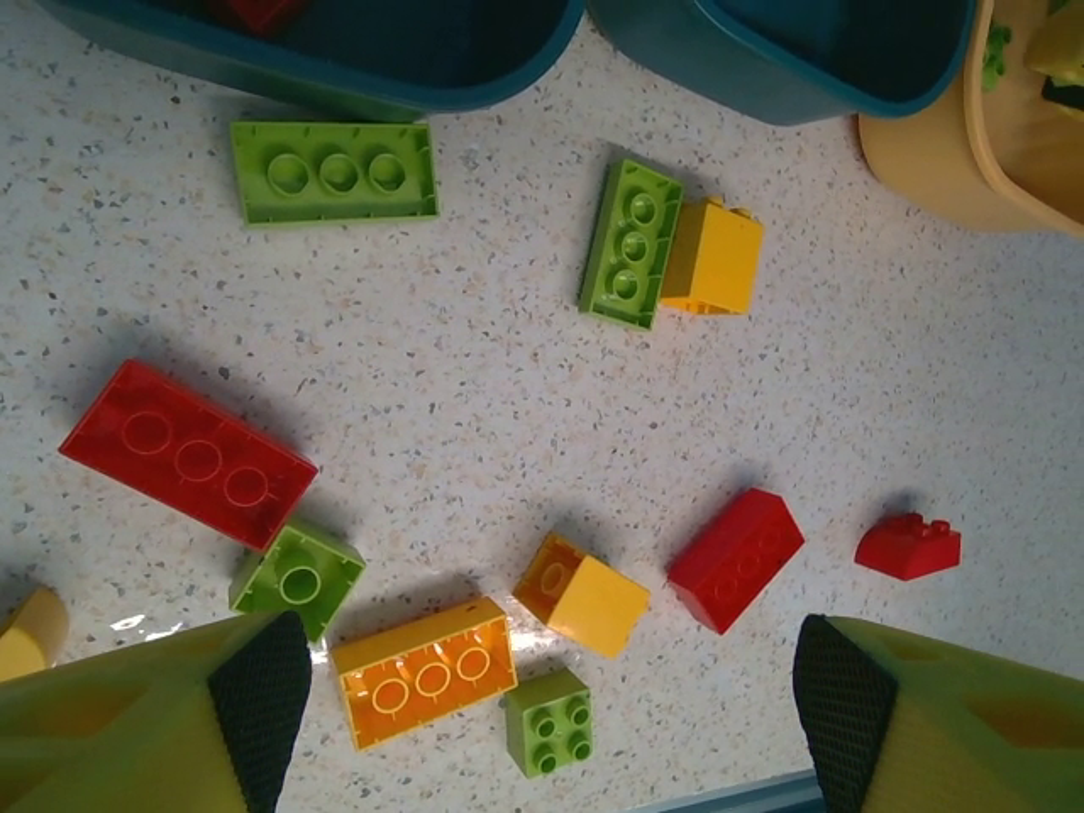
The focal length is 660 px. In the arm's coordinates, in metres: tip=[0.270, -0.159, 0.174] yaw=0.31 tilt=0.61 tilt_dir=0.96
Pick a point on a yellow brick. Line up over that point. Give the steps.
Yellow brick: at (29, 630)
Where the gripper would land: (333, 455)
Error right in the image ~ -0.087 m
Error up in the image ~ -0.037 m
Image right, in the arm's axes = (cos(yaw), sin(yaw)) = (cos(0.31), sin(0.31)) = (0.952, 0.305)
Image up, in the arm's axes = (-sin(yaw), cos(yaw)) = (-0.305, 0.952)
Move = error right * image right + error up * image up = -0.087 * (0.952, 0.305) + (-0.037) * (-0.305, 0.952) = (-0.072, -0.062) m
Target = tip + move = (0.270, -0.159) + (-0.072, -0.062) = (0.198, -0.221) m
Length of the move = sqrt((-0.072)**2 + (-0.062)**2) = 0.095 m
Lined up already (within 0.02 m)? 0.095 >= 0.02, so no
